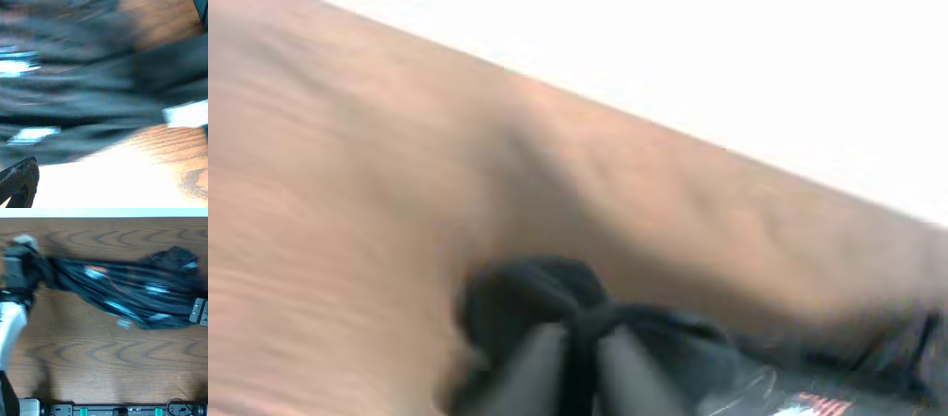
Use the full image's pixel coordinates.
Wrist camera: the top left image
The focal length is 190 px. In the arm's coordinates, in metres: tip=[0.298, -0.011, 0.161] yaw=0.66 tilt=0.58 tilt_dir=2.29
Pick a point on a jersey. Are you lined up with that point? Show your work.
Jersey: pixel (61, 99)
Going straight down, the gripper lands at: (134, 145)
Error right in the image ≈ -0.106 m
Error up in the image ≈ 0.067 m
Image right, in the arm's axes = (cos(yaw), sin(yaw)) = (cos(0.66), sin(0.66)) = (0.790, 0.613)
Image up, in the arm's axes = (-sin(yaw), cos(yaw)) = (-0.613, 0.790)
Move = error right × image right + error up × image up = -0.106 × (0.790, 0.613) + 0.067 × (-0.613, 0.790) = (-0.125, -0.012) m
New position = tip + move = (0.298, -0.011) + (-0.125, -0.012) = (0.173, -0.023) m
Distance to move = √((-0.125)² + (-0.012)²) = 0.126 m
Lined up (within 0.02 m)? 0.126 ≥ 0.02, so no
